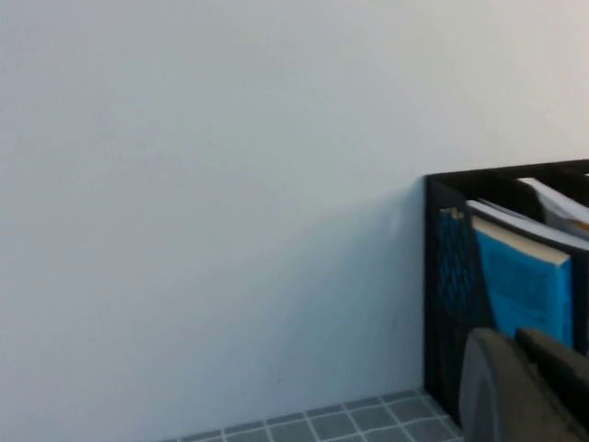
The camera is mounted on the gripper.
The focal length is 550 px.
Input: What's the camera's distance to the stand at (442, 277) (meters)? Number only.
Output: 0.628
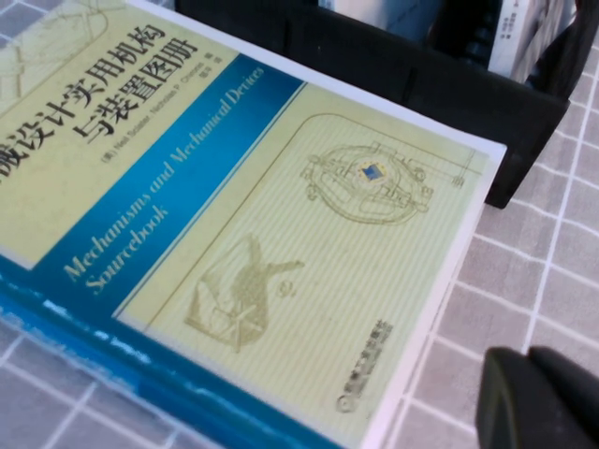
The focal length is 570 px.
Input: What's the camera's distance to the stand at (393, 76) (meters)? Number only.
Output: 0.340
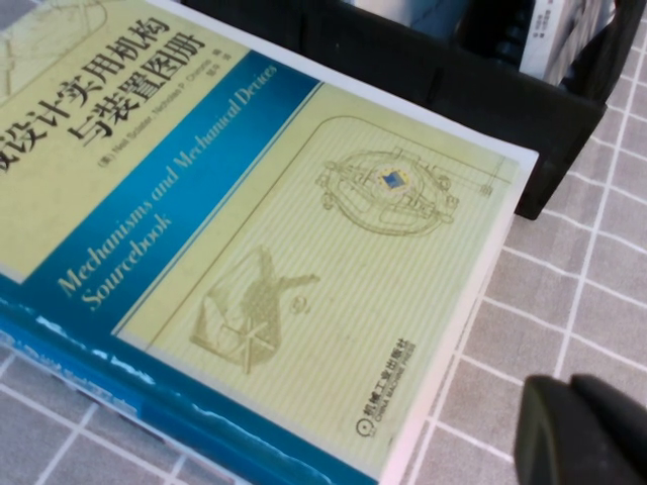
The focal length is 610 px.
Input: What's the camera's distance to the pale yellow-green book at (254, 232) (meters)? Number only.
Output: 0.273
